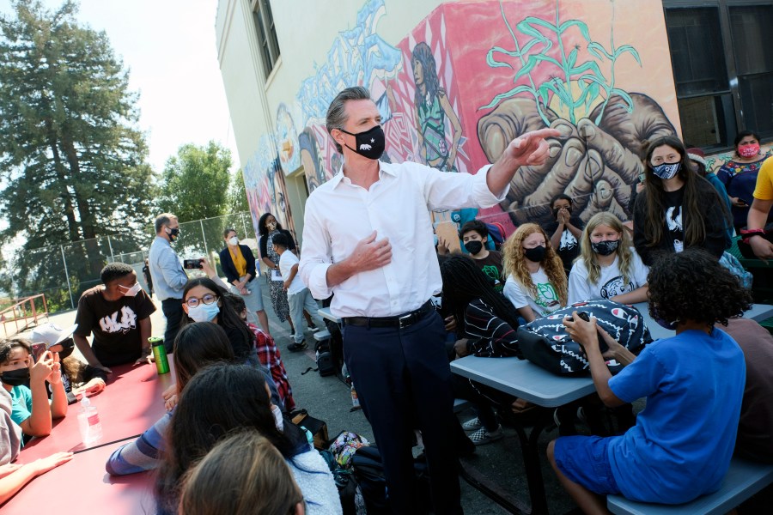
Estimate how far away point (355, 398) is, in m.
4.605
